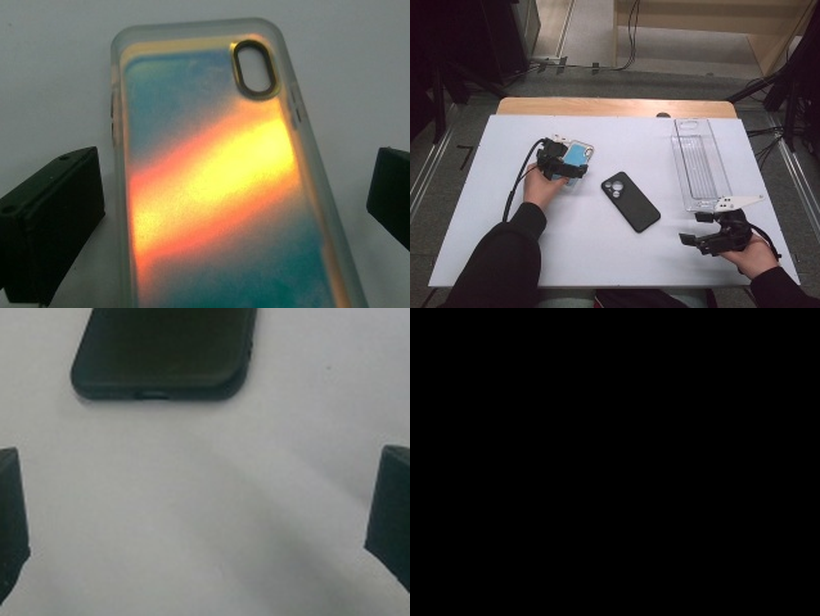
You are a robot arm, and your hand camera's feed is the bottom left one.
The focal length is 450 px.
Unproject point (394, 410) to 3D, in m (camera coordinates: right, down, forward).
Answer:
(0.066, -0.018, 0.161)

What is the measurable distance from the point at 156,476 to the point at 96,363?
60 mm

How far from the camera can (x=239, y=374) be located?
0.176 metres

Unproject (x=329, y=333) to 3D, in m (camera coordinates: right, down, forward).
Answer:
(0.049, -0.051, 0.184)

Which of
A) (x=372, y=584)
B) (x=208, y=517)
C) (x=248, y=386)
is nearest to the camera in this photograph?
(x=372, y=584)

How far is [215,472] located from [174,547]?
0.104 ft

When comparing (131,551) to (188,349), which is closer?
(131,551)

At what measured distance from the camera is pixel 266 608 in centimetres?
13.8

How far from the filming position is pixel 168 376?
0.179 meters

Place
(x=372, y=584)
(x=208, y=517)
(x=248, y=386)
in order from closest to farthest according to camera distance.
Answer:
(x=372, y=584) → (x=208, y=517) → (x=248, y=386)

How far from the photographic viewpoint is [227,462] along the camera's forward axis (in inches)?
6.53

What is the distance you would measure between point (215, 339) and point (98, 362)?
5.1cm

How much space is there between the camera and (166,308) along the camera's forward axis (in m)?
0.197

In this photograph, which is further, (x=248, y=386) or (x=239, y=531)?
(x=248, y=386)

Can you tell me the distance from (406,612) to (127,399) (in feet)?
0.424

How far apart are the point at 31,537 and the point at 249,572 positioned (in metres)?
0.087

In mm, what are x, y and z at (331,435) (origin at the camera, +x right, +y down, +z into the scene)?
(44, -9, 162)

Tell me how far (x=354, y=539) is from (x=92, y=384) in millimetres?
119

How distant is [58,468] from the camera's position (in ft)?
0.597

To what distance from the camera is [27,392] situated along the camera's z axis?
20.7 cm

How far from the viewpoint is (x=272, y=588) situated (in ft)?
0.462

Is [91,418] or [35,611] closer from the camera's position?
[35,611]

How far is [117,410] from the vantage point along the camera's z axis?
0.621 feet
